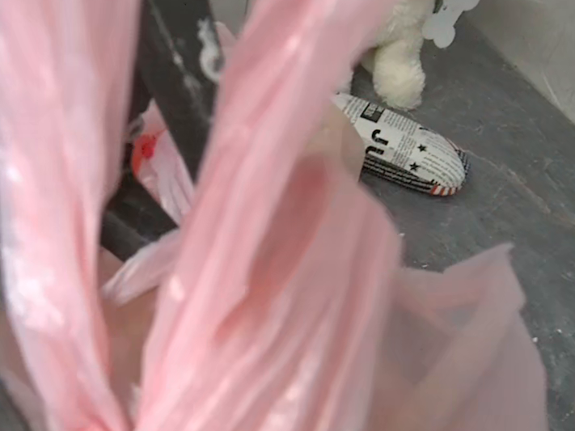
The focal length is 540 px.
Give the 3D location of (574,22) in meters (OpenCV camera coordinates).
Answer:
(0.294, -0.182, 0.682)

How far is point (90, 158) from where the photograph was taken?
0.059 meters

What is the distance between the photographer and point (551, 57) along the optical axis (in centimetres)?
70.5

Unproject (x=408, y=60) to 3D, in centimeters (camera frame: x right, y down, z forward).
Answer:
(11.0, -13.5, 59.0)

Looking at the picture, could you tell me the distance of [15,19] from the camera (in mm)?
55

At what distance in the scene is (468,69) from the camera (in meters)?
0.688

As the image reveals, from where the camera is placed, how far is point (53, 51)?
0.184 ft

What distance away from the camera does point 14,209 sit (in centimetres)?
6.0

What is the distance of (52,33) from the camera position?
0.055 metres

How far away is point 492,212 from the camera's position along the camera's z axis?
527 mm

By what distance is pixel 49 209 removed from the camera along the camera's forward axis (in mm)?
60

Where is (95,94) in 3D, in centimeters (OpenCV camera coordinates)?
(-2.1, -1.2, 5.8)
